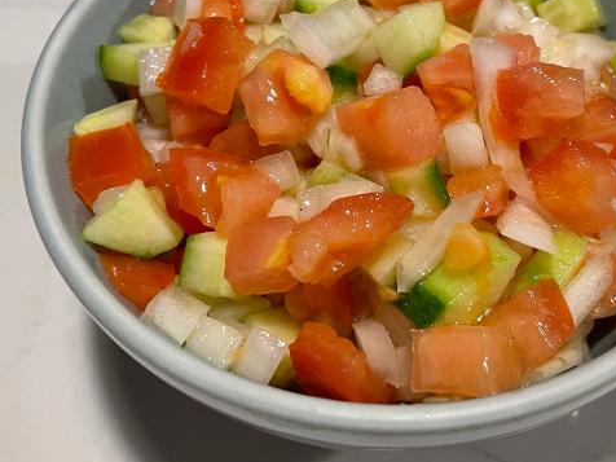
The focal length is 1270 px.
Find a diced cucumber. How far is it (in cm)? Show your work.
Pixel: (461, 289)
Edges: (409, 317), (519, 256)
Size in pixels = sqrt((519 - 409)^2 + (317 - 256)^2) = 126 px
Actual size ≈ 2.4 cm
Distance = focal length * actual size / size in pixels = 1270 * 2.4 / 126 = 24.2 cm
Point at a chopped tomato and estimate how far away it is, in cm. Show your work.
Pixel: (346, 234)
Edges: (291, 269), (405, 197)
Size in pixels = sqrt((405 - 291)^2 + (269 - 197)^2) = 135 px
Actual size ≈ 2.6 cm
Distance = focal length * actual size / size in pixels = 1270 * 2.6 / 135 = 24.5 cm
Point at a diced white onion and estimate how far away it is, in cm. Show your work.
Pixel: (435, 241)
Edges: (396, 289), (476, 192)
Size in pixels = sqrt((476 - 396)^2 + (289 - 192)^2) = 126 px
Actual size ≈ 2.4 cm
Distance = focal length * actual size / size in pixels = 1270 * 2.4 / 126 = 24.2 cm
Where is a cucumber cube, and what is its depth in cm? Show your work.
Pixel: (133, 223)
Edges: (89, 220), (181, 229)
Size in pixels = sqrt((181 - 89)^2 + (229 - 220)^2) = 92 px
Actual size ≈ 1.8 cm
Distance = focal length * actual size / size in pixels = 1270 * 1.8 / 92 = 24.8 cm
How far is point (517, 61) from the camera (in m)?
0.27
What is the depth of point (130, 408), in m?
0.28
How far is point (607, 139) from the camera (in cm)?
27.4
